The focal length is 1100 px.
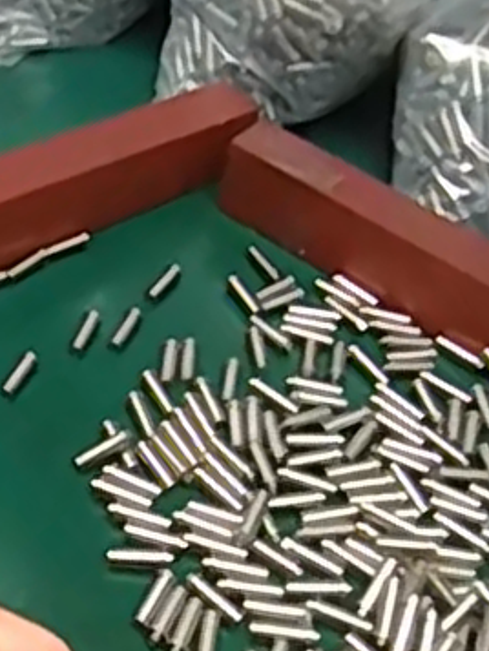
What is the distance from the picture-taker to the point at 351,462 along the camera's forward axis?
40.2cm

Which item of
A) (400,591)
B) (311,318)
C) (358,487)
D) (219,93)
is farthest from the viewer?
(219,93)

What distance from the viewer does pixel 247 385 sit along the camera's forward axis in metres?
0.418

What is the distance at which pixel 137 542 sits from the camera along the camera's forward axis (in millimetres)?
361

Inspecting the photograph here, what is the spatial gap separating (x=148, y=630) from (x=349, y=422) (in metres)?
0.117

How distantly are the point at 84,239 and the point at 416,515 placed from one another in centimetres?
17.6

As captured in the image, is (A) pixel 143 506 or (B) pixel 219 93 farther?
(B) pixel 219 93

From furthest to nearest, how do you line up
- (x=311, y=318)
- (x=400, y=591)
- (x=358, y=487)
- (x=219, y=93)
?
(x=219, y=93) > (x=311, y=318) > (x=358, y=487) > (x=400, y=591)

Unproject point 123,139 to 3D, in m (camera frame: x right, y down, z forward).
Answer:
(-0.051, -0.078, 0.457)

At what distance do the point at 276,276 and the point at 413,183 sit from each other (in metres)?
0.079

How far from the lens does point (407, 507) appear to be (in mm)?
392

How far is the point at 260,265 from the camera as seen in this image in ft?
1.541

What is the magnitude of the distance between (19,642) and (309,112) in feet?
1.089

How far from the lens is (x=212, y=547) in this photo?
362 mm

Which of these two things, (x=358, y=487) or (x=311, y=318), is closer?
(x=358, y=487)

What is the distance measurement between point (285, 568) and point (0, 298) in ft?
0.515

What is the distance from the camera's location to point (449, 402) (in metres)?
0.431

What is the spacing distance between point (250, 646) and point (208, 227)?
0.658 ft

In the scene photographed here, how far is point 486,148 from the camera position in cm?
47.4

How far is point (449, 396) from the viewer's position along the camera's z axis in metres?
0.433

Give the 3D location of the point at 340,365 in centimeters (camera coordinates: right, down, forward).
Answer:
(3.6, 1.5, 43.5)

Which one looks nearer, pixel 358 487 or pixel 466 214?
pixel 358 487

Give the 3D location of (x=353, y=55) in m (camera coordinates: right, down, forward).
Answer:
(0.049, -0.124, 0.505)
